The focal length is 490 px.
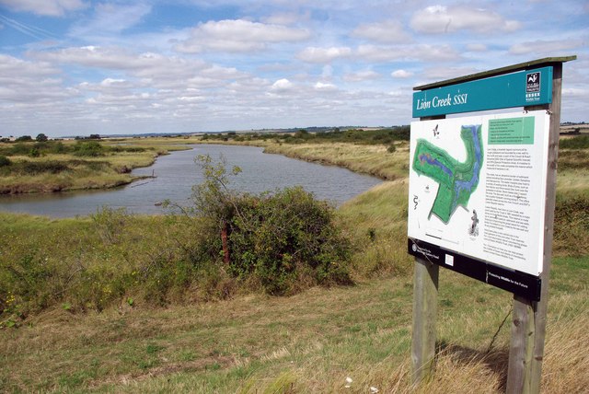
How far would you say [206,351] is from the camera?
6.63m

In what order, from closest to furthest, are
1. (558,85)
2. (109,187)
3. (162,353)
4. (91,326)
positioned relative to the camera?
(558,85) < (162,353) < (91,326) < (109,187)

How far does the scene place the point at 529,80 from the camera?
291 cm

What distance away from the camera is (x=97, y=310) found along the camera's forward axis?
8.48 metres

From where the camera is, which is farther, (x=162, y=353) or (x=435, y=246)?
(x=162, y=353)

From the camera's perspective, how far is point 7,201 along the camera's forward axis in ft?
130

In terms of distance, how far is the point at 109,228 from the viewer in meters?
15.6

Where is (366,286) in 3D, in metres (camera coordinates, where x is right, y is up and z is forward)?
(1.51, -1.88, 10.24)

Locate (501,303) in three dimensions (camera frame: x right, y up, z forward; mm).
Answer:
(3452, -1776, 8164)

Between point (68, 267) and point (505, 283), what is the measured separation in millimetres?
8476

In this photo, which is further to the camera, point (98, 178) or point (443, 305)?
point (98, 178)

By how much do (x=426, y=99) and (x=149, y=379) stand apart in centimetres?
403

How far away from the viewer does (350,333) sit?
714 centimetres

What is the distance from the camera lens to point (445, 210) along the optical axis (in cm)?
362

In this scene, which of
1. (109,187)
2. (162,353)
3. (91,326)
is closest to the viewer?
(162,353)

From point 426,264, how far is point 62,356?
5.22m

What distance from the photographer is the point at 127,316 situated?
8312 mm

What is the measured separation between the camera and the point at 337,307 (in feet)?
28.9

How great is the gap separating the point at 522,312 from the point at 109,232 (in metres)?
13.7

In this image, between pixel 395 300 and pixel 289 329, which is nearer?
pixel 289 329

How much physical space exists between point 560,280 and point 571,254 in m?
3.07

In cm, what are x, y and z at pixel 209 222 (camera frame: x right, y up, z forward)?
(-175, -52, 1003)

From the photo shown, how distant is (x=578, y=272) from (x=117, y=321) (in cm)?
929
